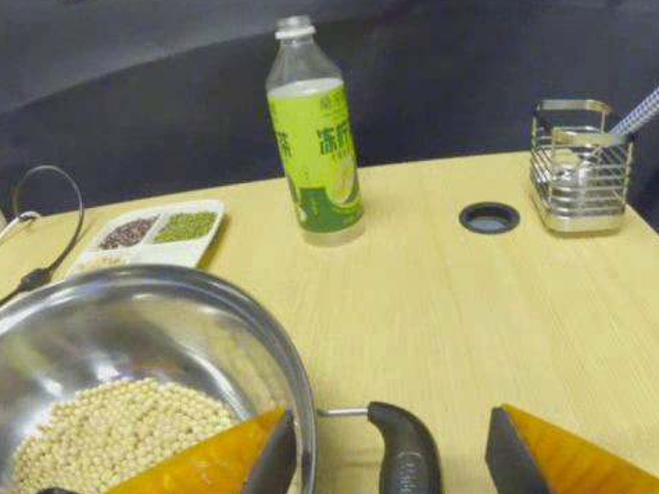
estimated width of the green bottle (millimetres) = 58
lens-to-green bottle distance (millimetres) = 314
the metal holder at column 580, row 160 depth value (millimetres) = 324
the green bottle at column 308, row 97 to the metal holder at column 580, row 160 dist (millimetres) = 216
